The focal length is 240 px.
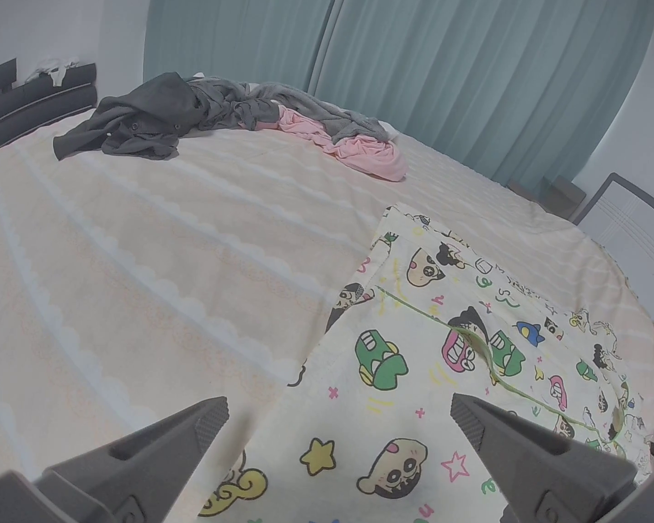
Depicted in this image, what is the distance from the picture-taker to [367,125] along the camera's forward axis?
0.437 metres

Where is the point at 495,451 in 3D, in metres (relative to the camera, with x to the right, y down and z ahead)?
(0.054, 0.060, 0.050)

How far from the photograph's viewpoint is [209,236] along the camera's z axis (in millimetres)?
214

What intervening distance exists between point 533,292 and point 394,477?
378mm

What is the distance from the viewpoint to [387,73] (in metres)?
1.115

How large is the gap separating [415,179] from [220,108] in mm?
456

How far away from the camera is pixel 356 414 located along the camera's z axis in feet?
0.410

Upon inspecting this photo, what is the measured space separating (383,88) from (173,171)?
1.343 meters

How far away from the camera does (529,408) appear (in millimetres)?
152

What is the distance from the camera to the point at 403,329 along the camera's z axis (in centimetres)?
18.2

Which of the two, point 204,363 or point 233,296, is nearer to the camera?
point 204,363

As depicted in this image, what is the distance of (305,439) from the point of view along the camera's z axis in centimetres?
10.4

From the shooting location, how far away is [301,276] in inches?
8.16

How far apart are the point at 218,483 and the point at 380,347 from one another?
0.137m

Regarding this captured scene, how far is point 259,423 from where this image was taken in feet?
0.373

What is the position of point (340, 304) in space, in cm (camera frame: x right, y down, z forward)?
(1.0, 3.5, 19.0)

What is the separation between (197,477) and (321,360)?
0.317 ft

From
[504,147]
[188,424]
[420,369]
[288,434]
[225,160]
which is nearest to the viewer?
[188,424]

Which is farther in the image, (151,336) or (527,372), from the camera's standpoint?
(527,372)

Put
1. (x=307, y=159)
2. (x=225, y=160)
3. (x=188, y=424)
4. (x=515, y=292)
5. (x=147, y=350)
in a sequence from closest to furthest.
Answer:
(x=188, y=424) → (x=147, y=350) → (x=515, y=292) → (x=225, y=160) → (x=307, y=159)

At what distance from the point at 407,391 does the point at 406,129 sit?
148.6 cm

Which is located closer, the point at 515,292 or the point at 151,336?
the point at 151,336

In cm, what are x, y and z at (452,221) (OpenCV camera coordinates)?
(23.1, -7.9, 40.7)
